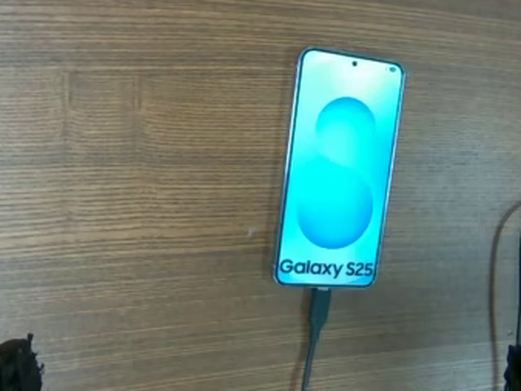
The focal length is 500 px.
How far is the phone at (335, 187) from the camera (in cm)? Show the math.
Physical span ~ 14.4 cm
Edge pixels: (322, 284), (353, 56)
Apparent span = sqrt((353 - 322)**2 + (284 - 56)**2) = 230 px
Distance from the camera = focal length * physical span / apparent span = 500 * 14.4 / 230 = 31.3 cm
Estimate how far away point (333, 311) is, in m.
0.335
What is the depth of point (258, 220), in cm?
31.1
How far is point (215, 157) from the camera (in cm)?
29.8
